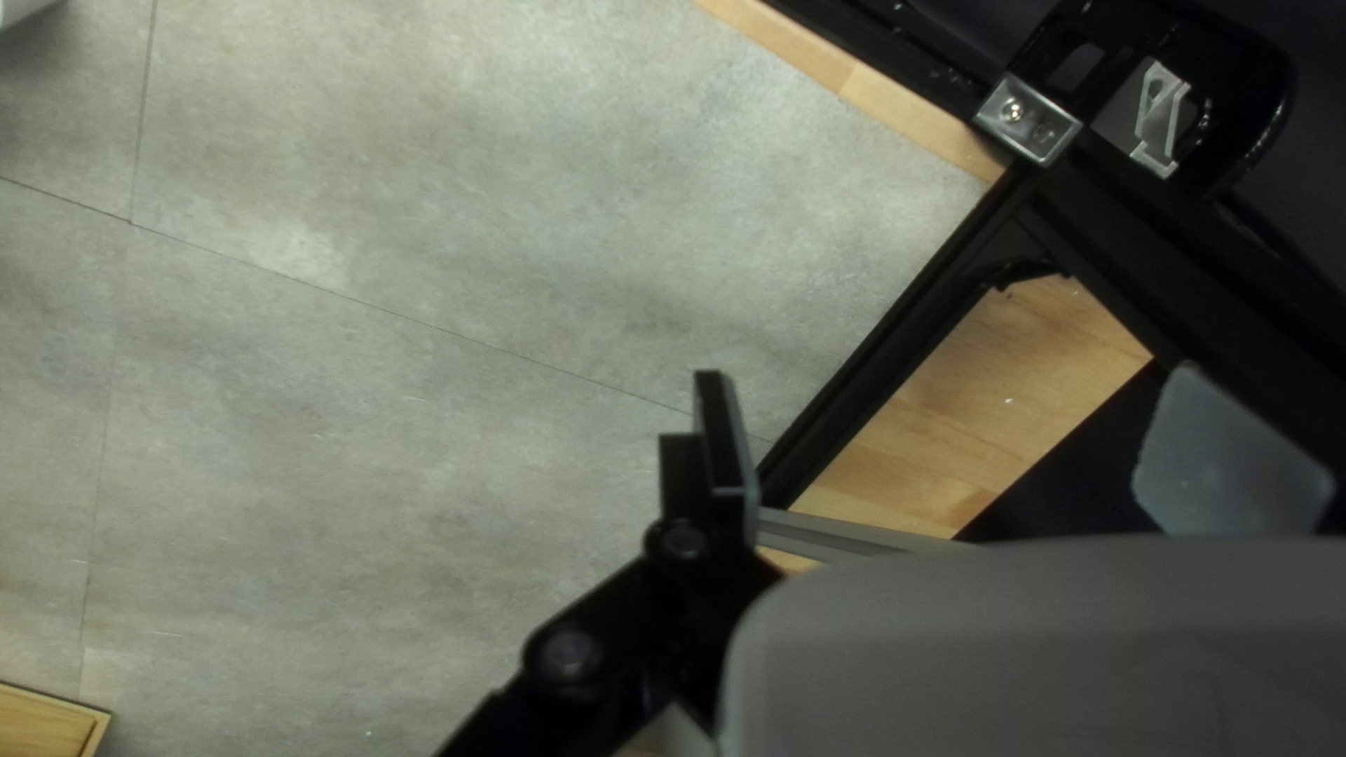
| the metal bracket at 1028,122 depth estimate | 29.4 cm. |
